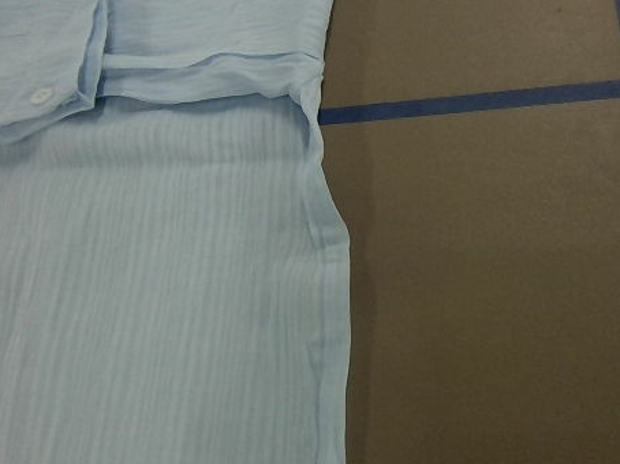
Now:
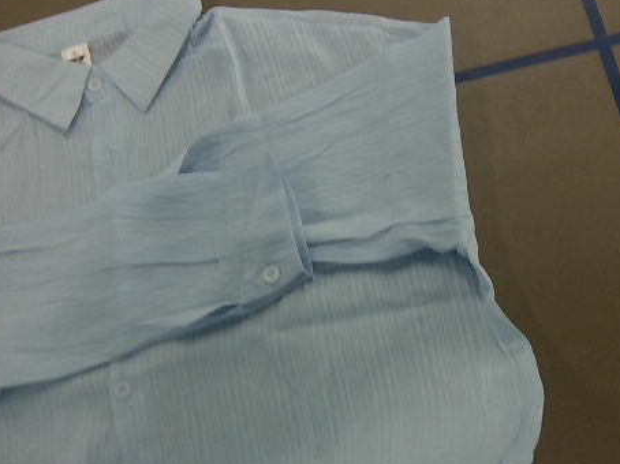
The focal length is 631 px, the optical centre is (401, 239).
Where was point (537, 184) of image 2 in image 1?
[489, 296]
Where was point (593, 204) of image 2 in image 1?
[577, 346]
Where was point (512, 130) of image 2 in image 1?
[469, 199]
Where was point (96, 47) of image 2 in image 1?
out of view
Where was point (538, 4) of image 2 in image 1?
[549, 14]
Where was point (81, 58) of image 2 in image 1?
out of view
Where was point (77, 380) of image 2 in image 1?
out of view
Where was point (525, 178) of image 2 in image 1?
[472, 280]
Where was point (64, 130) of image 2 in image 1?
out of view
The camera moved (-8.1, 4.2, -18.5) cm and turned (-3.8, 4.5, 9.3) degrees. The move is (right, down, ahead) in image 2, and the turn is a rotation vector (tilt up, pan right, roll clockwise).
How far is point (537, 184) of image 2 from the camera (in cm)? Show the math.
Match in image 1: (489, 296)
Lens distortion: small
Without the rotation = (489, 296) rotated by (3.8, -4.5, -9.3) degrees = (443, 243)
Disparity in x = 443 - 537 = -94 px
Pixels from centre = 443 - 401 = 42 px
Depth = (focal length * move right - pixels from centre * move ahead) / disparity = (631 * (-8.1) - 42 * (-18.5)) / (-94) = (-5111.1 - (-777)) / (-94) = -4334.1 / (-94) = 46.1 cm
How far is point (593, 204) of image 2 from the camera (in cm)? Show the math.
Match in image 1: (577, 346)
Lens distortion: small
Without the rotation = (577, 346) rotated by (3.8, -4.5, -9.3) degrees = (535, 277)
Disparity in y = 277 - 204 = 73 px
Pixels from centre = 277 - 239 = 38 px
Depth = (focal length * move down - pixels from centre * move ahead) / disparity = (631 * 4.2 - 38 * (-18.5)) / 73 = (2650.2 - (-703)) / 73 = 3353.2 / 73 = 45.9 cm
